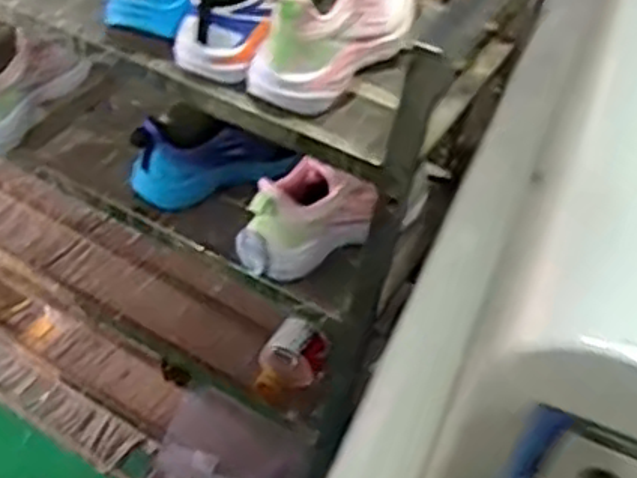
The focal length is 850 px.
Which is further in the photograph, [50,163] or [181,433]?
[181,433]

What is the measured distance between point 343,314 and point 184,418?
46.4 cm

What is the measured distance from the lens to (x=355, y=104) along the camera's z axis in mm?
792

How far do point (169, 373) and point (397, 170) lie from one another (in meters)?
0.65

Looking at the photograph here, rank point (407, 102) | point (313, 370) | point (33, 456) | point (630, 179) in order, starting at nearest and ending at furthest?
point (407, 102)
point (313, 370)
point (33, 456)
point (630, 179)

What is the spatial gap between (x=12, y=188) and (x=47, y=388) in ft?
1.29

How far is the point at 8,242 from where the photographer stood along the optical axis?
1.17 meters

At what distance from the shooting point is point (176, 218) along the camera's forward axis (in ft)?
3.07

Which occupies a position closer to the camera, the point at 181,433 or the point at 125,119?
the point at 125,119

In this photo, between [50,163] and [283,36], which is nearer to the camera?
[283,36]

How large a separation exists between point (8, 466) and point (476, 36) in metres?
1.10

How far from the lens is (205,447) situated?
49.35 inches

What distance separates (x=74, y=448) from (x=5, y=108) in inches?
26.78

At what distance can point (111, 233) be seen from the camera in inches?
47.88

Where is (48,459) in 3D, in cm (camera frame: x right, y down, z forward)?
(-47.3, 38.6, 145.7)

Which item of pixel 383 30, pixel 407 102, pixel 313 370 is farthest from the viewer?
pixel 313 370

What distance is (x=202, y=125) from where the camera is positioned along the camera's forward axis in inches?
36.15

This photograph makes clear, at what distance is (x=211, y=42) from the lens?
0.78 m

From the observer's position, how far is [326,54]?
0.77 metres

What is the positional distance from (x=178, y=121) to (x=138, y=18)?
0.418 ft

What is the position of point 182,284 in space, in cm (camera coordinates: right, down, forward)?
(-19.2, 6.4, 117.8)

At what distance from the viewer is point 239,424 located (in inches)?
49.90

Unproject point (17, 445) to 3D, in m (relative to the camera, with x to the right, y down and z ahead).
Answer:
(-0.537, 0.368, 1.476)
